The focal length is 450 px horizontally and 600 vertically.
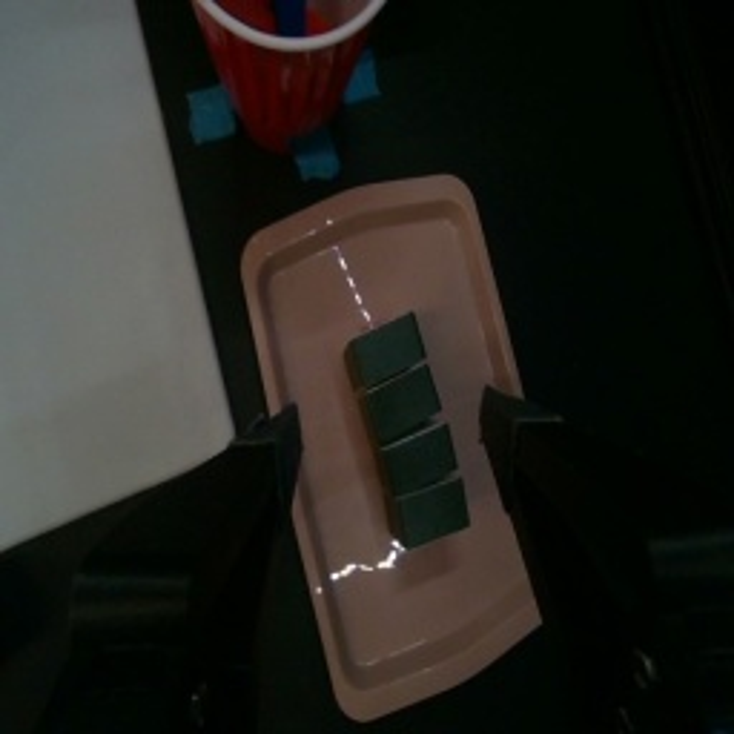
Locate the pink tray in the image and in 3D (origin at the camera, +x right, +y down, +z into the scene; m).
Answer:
[316,273], at (-0.033, -0.044, 0.277)

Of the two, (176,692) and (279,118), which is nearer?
(176,692)

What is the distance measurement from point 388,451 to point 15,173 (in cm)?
23.7

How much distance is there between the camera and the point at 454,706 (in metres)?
0.270

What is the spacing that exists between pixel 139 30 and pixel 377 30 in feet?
0.488

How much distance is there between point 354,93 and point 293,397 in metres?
0.154

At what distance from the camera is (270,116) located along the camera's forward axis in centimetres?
22.9

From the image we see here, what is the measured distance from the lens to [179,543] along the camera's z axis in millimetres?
76

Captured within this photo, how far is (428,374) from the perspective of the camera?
25.5 cm

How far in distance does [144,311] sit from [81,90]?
0.342ft

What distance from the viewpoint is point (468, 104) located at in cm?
30.9

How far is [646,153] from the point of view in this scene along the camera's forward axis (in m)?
0.338

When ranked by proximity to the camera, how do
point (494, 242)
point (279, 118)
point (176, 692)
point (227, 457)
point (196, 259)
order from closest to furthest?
point (176, 692)
point (227, 457)
point (279, 118)
point (196, 259)
point (494, 242)

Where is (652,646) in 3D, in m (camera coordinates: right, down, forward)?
(0.046, 0.034, 0.072)

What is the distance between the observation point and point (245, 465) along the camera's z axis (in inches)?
4.00

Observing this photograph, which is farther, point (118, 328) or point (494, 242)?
point (494, 242)

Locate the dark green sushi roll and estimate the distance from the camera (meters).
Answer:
[399,437], 0.248 meters

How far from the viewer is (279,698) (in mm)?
251

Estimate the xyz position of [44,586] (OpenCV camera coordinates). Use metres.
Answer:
(-0.172, 0.086, 0.234)
